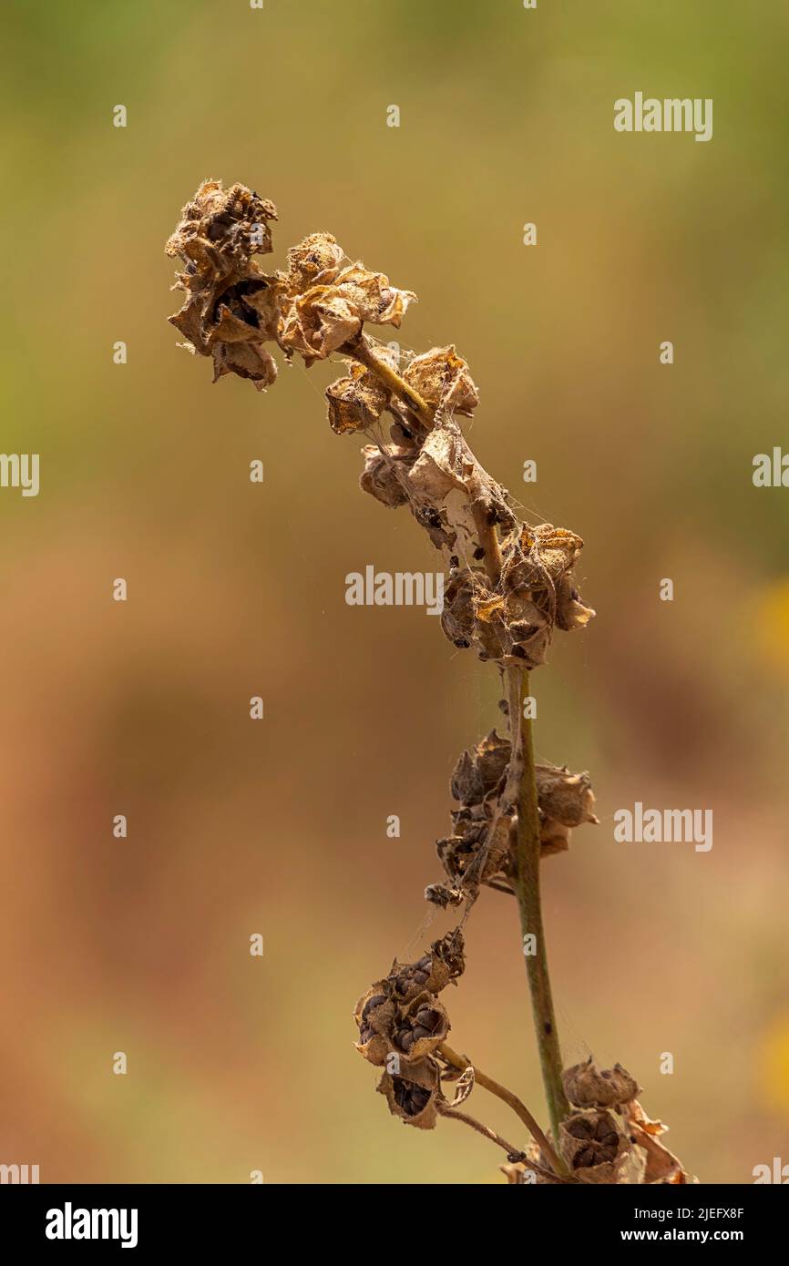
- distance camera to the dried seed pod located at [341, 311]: 0.191 m
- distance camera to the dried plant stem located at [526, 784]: 0.206 m
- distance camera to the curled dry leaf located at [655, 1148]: 0.214 m
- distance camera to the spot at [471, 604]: 0.195 m
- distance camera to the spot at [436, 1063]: 0.199 m
